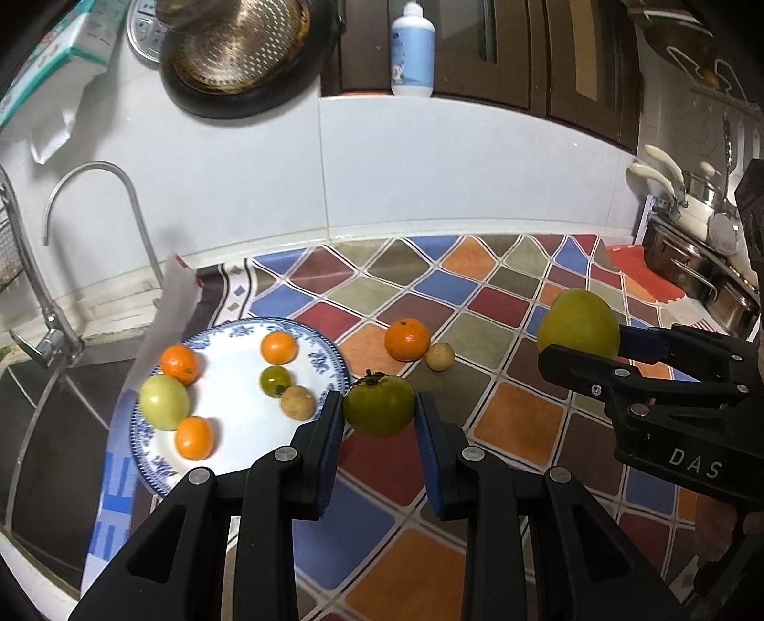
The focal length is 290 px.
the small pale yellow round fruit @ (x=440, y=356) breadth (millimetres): 28
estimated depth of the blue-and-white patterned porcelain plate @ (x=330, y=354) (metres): 0.27
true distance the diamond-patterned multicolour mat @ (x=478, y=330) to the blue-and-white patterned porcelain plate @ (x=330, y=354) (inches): 6
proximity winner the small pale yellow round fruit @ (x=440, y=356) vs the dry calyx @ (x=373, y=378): dry calyx
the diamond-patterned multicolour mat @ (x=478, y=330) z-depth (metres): 0.31
